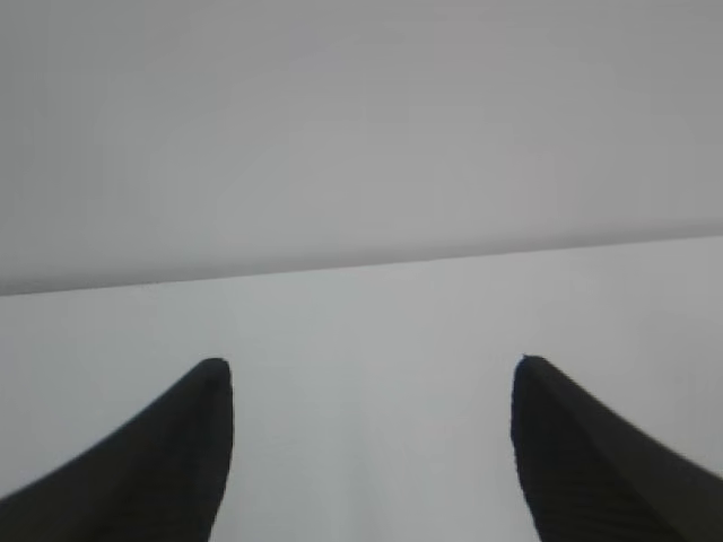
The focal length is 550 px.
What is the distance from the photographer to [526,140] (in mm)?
449

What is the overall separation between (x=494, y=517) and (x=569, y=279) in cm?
22.7

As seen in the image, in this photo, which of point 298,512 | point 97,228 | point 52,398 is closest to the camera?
point 298,512

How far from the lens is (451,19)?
38.4cm

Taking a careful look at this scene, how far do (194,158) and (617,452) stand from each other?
40.2 cm

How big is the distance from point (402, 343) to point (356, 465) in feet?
0.34

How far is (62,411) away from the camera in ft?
1.19

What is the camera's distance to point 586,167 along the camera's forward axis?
47.0 cm

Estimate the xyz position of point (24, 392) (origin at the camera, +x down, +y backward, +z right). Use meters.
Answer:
(0.094, -0.378, -0.227)

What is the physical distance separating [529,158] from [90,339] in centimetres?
37.2

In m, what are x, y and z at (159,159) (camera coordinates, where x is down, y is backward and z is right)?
(-0.071, -0.428, -0.154)

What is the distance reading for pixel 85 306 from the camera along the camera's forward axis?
1.485 feet

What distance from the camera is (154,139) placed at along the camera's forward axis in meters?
0.42

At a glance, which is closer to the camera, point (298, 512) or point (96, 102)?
point (298, 512)

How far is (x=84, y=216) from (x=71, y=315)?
80 millimetres

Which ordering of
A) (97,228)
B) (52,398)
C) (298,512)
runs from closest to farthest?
(298,512) < (52,398) < (97,228)

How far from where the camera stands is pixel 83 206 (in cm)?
44.4

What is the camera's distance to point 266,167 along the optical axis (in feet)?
1.45

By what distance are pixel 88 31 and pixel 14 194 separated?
0.15 m

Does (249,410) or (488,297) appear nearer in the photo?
(249,410)

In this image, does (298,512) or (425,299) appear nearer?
(298,512)

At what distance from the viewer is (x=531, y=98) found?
42.8cm

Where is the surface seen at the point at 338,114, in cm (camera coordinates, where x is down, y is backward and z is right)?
(-10.4, -42.0, -1.7)
